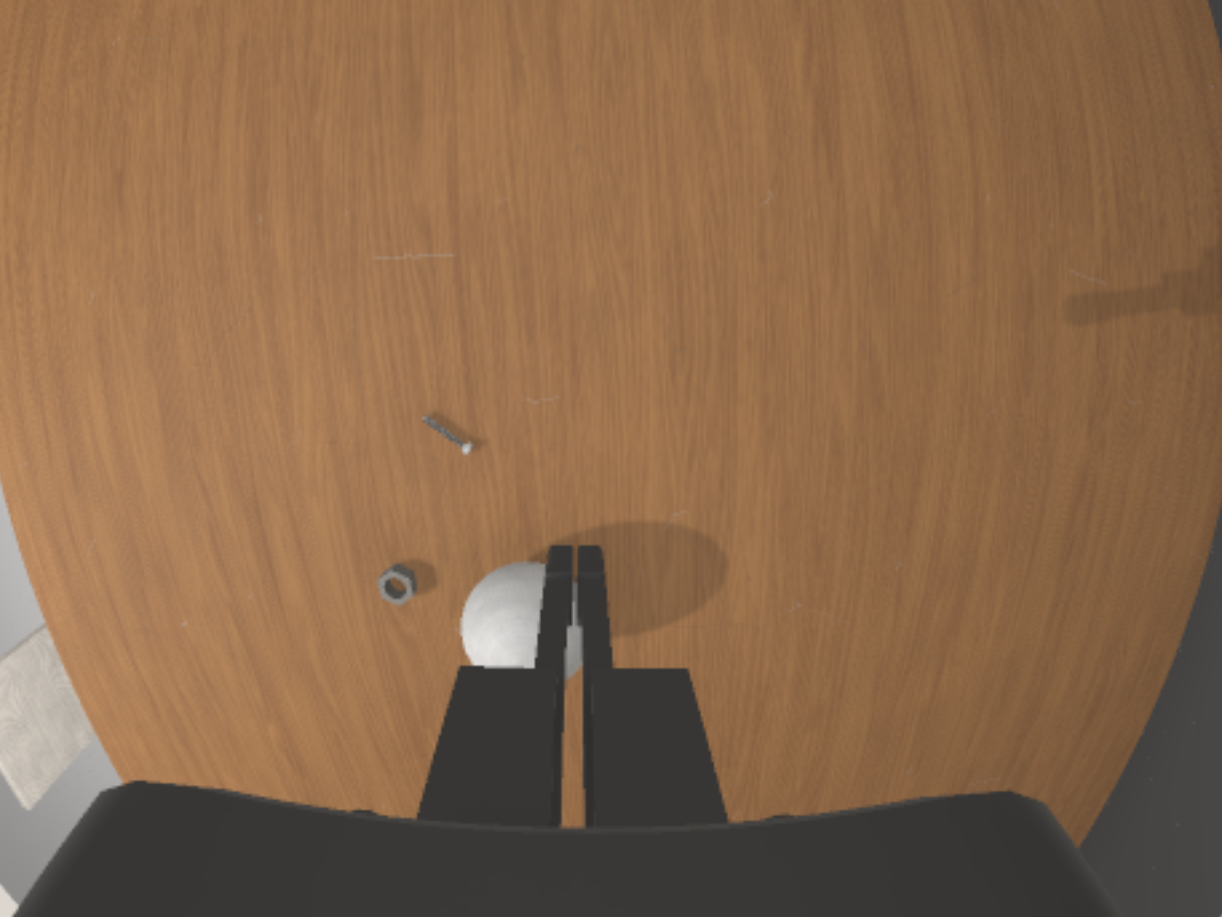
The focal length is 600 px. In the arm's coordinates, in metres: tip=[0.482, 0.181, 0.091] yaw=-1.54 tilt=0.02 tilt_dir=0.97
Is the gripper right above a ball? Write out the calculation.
Ball: pixel (514, 618)
Going straight down, the gripper lands at: (582, 424)
Error right in the picture ≈ -0.029 m
Error up in the picture ≈ -0.077 m
Picture right, in the arm's axes = (cos(yaw), sin(yaw)) = (cos(-1.54), sin(-1.54)) = (0.031, -1.000)
Picture up, in the arm's axes = (-sin(yaw), cos(yaw)) = (1.000, 0.031)
Move = error right × picture right + error up × picture up = -0.029 × (0.031, -1.000) + (-0.077) × (1.000, 0.031) = (-0.078, 0.027) m
Goal = tip + move = (0.482, 0.181) + (-0.078, 0.027) = (0.404, 0.208) m
Distance to move = √((-0.078)² + 0.027²) = 0.083 m
Lined up (within 0.02 m)? 0.083 ≥ 0.02, so no
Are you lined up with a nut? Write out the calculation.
Nut: pixel (394, 592)
Going straight down, the gripper lands at: (582, 424)
Error right in the picture ≈ -0.106 m
Error up in the picture ≈ -0.096 m
Picture right, in the arm's axes = (cos(yaw), sin(yaw)) = (cos(-1.54), sin(-1.54)) = (0.031, -1.000)
Picture up, in the arm's axes = (-sin(yaw), cos(yaw)) = (1.000, 0.031)
Move = error right × picture right + error up × picture up = -0.106 × (0.031, -1.000) + (-0.096) × (1.000, 0.031) = (-0.099, 0.103) m
Goal = tip + move = (0.482, 0.181) + (-0.099, 0.103) = (0.383, 0.284) m
Distance to move = √((-0.099)² + 0.103²) = 0.143 m
Lined up (within 0.02 m)? 0.143 ≥ 0.02, so no
